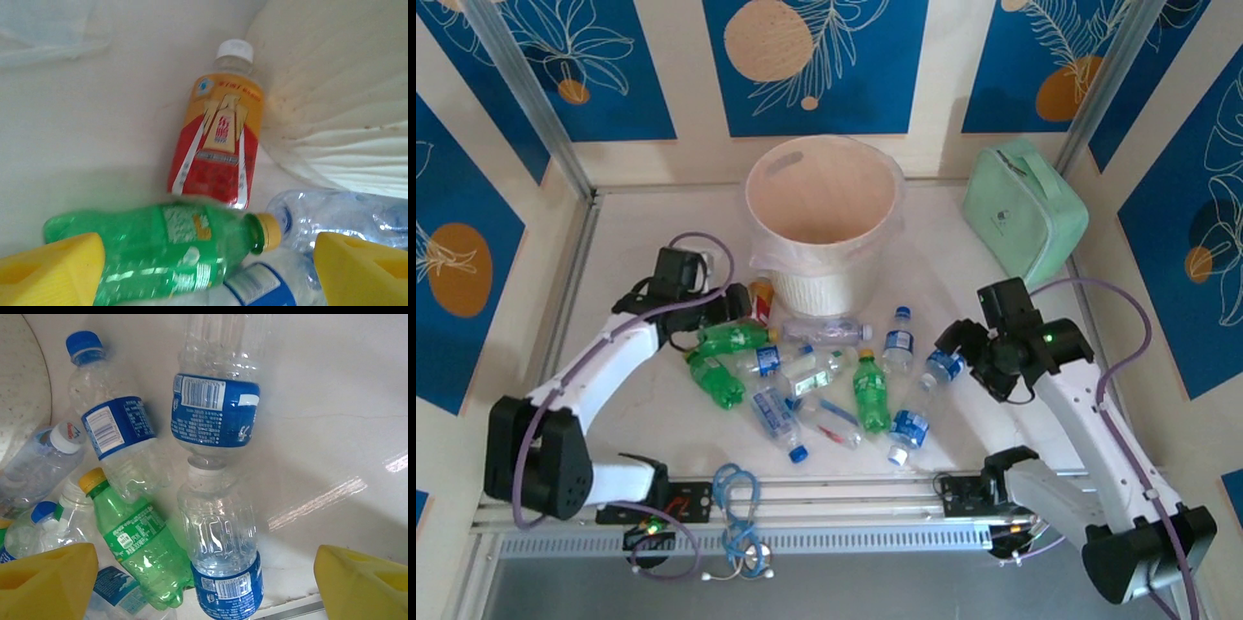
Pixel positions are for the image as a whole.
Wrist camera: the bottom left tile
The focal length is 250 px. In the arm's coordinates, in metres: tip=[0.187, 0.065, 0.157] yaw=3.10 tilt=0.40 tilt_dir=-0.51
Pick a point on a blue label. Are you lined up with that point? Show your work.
Blue label: at (228, 597)
Where the gripper would land: (262, 460)
Error right in the image: about -0.011 m
Error up in the image: about -0.101 m
Image right, in the arm's axes = (cos(yaw), sin(yaw)) = (cos(3.10), sin(3.10)) = (-0.999, 0.042)
Image up, in the arm's axes = (-sin(yaw), cos(yaw)) = (-0.042, -0.999)
Move = error right * image right + error up * image up = -0.011 * (-0.999, 0.042) + (-0.101) * (-0.042, -0.999) = (0.015, 0.100) m
Goal = tip + move = (0.187, 0.065) + (0.015, 0.100) = (0.202, 0.165) m
Distance to move = sqrt(0.015^2 + 0.100^2) = 0.101 m
Lined up (within 0.02 m)? 0.101 >= 0.02, so no
